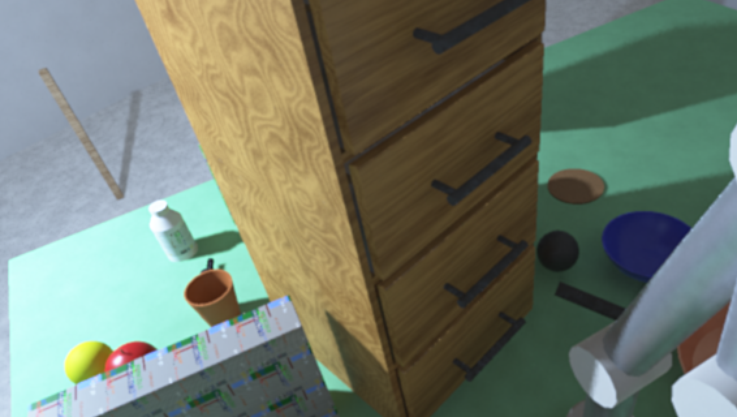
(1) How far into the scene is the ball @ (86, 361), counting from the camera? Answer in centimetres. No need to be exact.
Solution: 83 cm
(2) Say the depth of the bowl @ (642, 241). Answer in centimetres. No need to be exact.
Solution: 88 cm
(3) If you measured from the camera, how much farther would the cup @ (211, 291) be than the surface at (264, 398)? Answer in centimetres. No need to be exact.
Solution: 26 cm
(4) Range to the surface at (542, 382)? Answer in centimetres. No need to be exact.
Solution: 73 cm
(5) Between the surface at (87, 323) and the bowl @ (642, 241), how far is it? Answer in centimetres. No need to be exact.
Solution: 93 cm
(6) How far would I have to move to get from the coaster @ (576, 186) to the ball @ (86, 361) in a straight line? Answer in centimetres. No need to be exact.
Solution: 85 cm
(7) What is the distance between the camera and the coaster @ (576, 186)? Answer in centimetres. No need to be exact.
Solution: 102 cm
